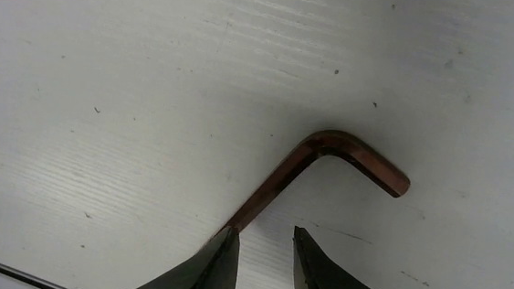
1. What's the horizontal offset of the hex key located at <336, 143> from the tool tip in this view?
Right by 26 mm.
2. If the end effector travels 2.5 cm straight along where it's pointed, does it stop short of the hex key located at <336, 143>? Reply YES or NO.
NO.
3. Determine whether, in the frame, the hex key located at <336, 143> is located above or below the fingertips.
Above.
